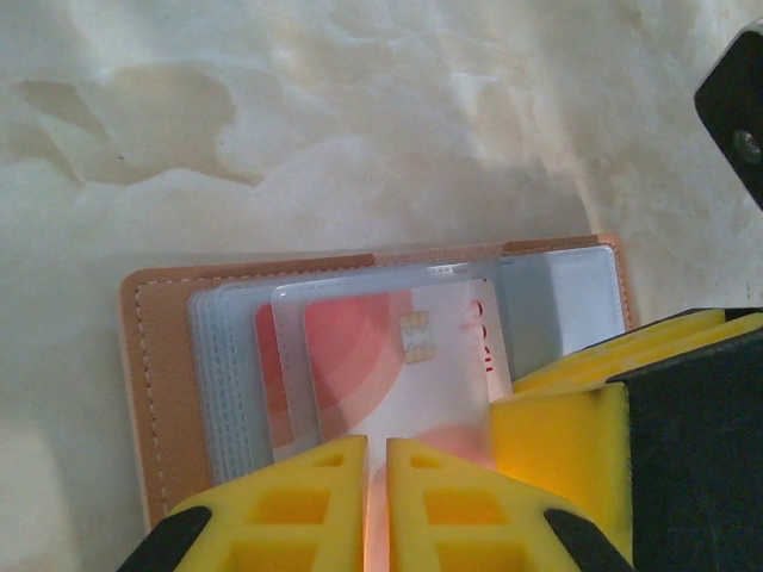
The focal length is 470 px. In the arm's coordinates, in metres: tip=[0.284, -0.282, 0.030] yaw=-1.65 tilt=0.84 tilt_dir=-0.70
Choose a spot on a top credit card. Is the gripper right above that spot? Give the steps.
Top credit card: at (394, 359)
Spot straight below the gripper: (336, 450)
Offset right in the image ~ 0.006 m
Offset up in the image ~ 0.021 m
Image right, in the arm's axes = (cos(yaw), sin(yaw)) = (cos(-1.65), sin(-1.65)) = (-0.079, -0.997)
Image up, in the arm's axes = (-sin(yaw), cos(yaw)) = (0.997, -0.079)
Move = offset right * image right + offset up * image up = 0.006 * (-0.079, -0.997) + 0.021 * (0.997, -0.079) = (0.020, -0.008) m
Target = tip + move = (0.284, -0.282) + (0.020, -0.008) = (0.304, -0.290) m
Distance to move = sqrt(0.020**2 + (-0.008)**2) = 0.022 m
Lined up (within 0.02 m)? 0.022 >= 0.02, so no
